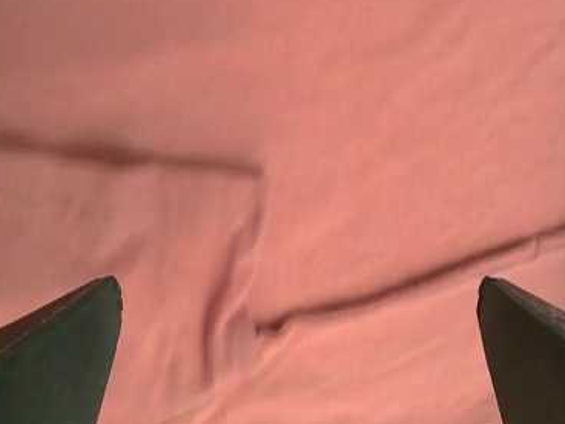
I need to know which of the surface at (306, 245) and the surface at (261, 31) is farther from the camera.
The surface at (306, 245).

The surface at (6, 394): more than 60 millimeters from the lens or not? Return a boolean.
True

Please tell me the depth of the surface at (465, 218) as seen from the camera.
Around 296 millimeters.

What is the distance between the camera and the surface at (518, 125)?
Around 286 millimeters.

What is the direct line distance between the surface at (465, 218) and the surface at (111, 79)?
Around 181 millimeters.

